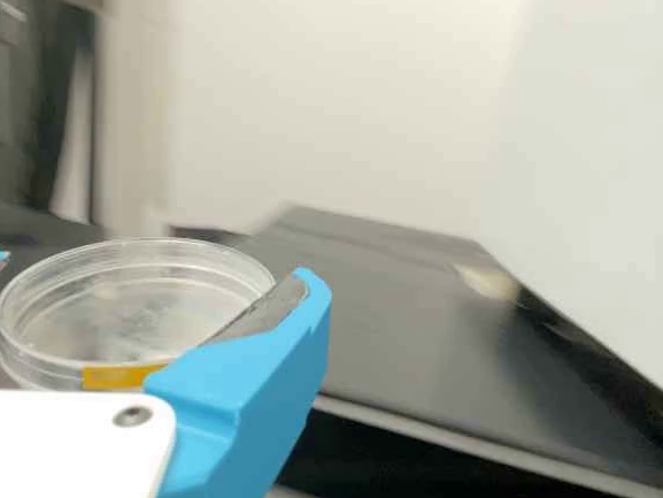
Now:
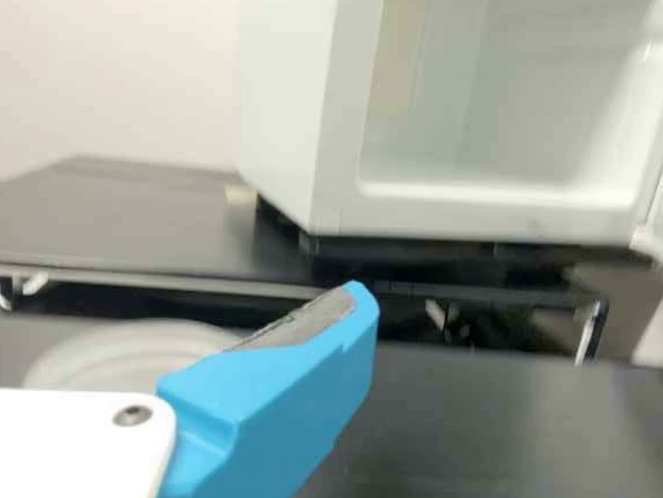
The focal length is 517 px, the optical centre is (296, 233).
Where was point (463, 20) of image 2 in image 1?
out of view
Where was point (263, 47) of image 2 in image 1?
[574, 126]
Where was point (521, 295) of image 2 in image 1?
out of view
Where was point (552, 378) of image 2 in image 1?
out of view
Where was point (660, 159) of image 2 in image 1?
out of view
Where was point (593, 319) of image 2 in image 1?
out of view
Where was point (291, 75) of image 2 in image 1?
[648, 177]
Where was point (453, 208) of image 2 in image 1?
out of view
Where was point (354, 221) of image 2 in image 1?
out of view
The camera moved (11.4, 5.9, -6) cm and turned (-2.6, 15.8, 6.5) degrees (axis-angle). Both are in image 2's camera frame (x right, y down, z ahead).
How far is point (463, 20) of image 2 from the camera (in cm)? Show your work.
In image 1: out of view, so can't triangulate
Estimated depth ≈ 65.8 cm
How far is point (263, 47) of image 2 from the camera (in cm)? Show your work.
In image 1: (574, 126)
Lens distortion: small
Corrected for the turn = (574, 126) rotated by (2.6, -15.8, -6.5) degrees = (399, 92)
Parallax in x = 399 - 263 = 136 px
Pixels from centre = 399 - 296 = 103 px
Depth = (focal length * move right - pixels from centre * move ahead) / parallax = (517 * 11.4 - 103 * (-6)) / 136 = (5893.8 - (-618)) / 136 = 6511.8 / 136 = 47.9 cm
